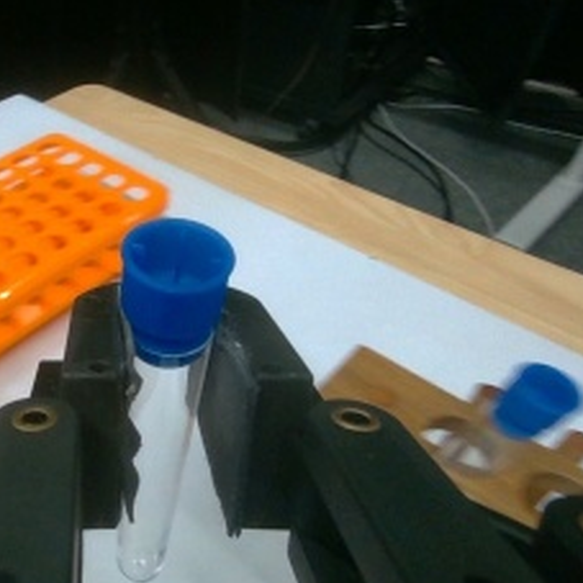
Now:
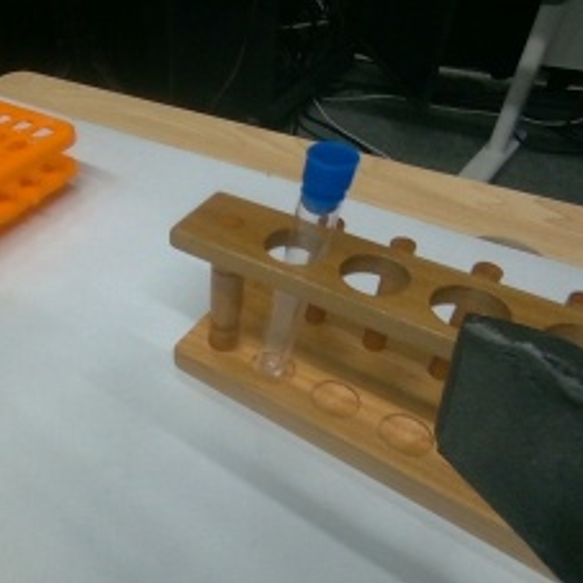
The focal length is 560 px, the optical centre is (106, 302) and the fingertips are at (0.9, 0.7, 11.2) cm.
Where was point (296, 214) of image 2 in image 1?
[472, 405]
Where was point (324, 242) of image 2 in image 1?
[502, 450]
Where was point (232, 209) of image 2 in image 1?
[379, 376]
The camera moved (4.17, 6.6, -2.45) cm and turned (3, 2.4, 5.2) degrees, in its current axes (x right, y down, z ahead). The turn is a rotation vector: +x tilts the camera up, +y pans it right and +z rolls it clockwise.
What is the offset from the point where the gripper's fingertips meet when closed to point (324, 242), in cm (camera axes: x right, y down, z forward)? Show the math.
Same point in image 1: (502, 450)
Lens distortion: small
With the camera's turn undone = (502, 450) rotated by (-3, -2.4, -5.2) degrees = (486, 442)
Disparity in y = 442 - 242 = 200 px
Pixels from centre = 442 - 302 = 140 px
Depth = (focal length · move down - pixels from centre · move ahead) / disparity = (560 · 6.6 - 140 · (-2.45)) / 200 = (3696 - (-343)) / 200 = 4039 / 200 = 20.2 cm
Right of the camera = (x - centre x) · depth / focal length = (324 - 106) · 20.2 / 560 = 7.9 cm
Down from the camera = (y - centre y) · depth / focal length = (242 - 302) · 20.2 / 560 = -2.2 cm
Offset = (right, down, depth) - fingertips = (7.9, -2.2, 20.2) - (0.9, 0.7, 11.2) = (7.0, -2.9, 9.0) cm
If I closed now, would that point be between the fingertips? no
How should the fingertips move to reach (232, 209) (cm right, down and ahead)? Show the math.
Same point in image 1: (379, 376)
Lens distortion: small
With the camera's turn undone = (379, 376) rotated by (-3, -2.4, -5.2) degrees = (359, 380)
Disparity in y = 380 - 209 = 171 px
Pixels from centre = 380 - 302 = 78 px
Depth = (focal length · move down - pixels from centre · move ahead) / disparity = (560 · 6.6 - 78 · (-2.45)) / 171 = (3696 - (-191.1)) / 171 = 3887.1 / 171 = 22.7 cm
Right of the camera = (x - centre x) · depth / focal length = (232 - 106) · 22.7 / 560 = 5.1 cm
Down from the camera = (y - centre y) · depth / focal length = (209 - 302) · 22.7 / 560 = -3.8 cm
Offset = (right, down, depth) - fingertips = (5.1, -3.8, 22.7) - (0.9, 0.7, 11.2) = (4.2, -4.5, 11.5) cm
If I closed now, would that point be between the fingertips? no
